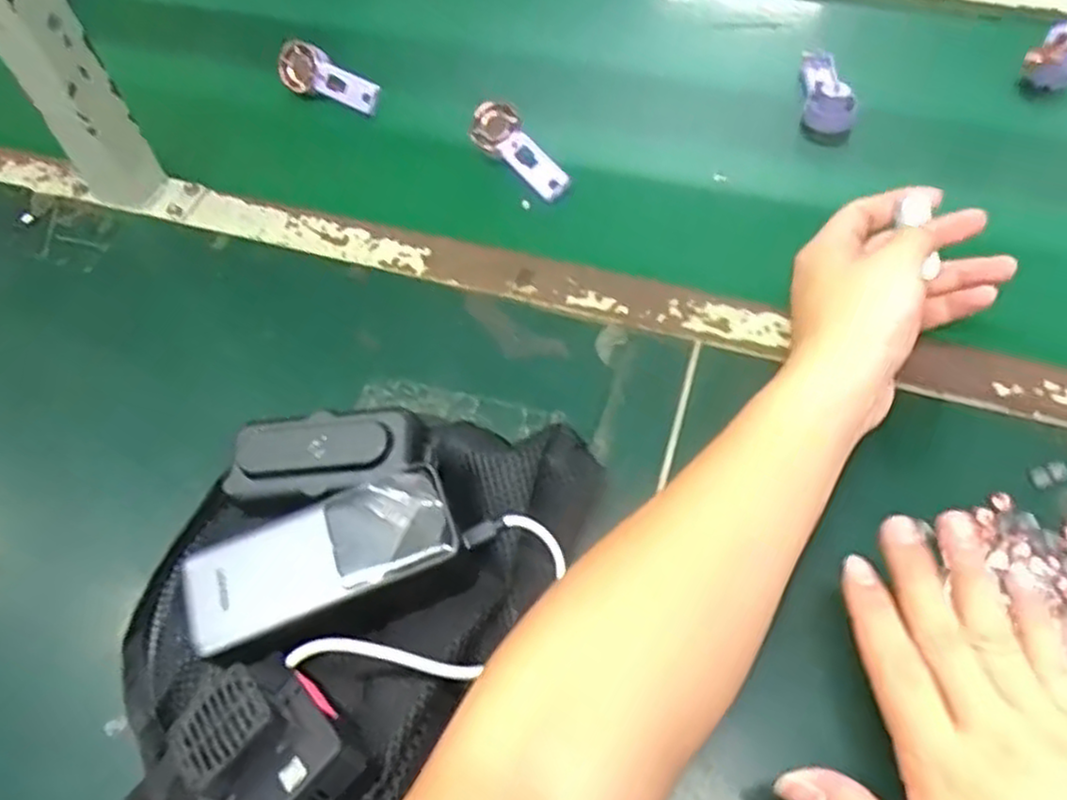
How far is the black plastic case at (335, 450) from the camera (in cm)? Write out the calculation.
Opposite edges: (232, 457), (421, 447)
Actual size: about 10.3 cm
Size in the image = sqrt((421 - 232)^2 + (457 - 447)^2) = 189 px
Focal length: about 750 px
Distance from the camera = focal length * actual size / size in the image = 750 * 10.3 / 189 = 40.9 cm
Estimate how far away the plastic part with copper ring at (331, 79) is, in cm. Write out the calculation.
Opposite edges: (277, 61), (379, 92)
Actual size: about 9.3 cm
Size in the image = sqrt((379 - 277)^2 + (92 - 61)^2) = 107 px
Distance from the camera = focal length * actual size / size in the image = 750 * 9.3 / 107 = 65.2 cm
